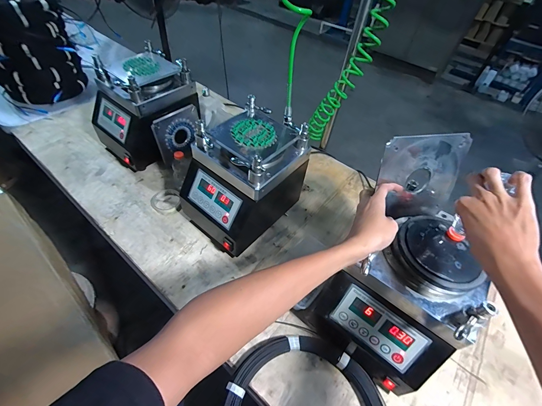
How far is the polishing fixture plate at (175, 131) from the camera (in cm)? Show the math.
Opposite edges: (153, 134), (198, 115)
Actual size ≈ 16.6 cm
Apparent size = √((198 − 153)² + (134 − 115)²) = 49 px
Focal length ≈ 270 px
Distance = focal length × actual size / apparent size = 270 × 16.6 / 49 = 91.5 cm
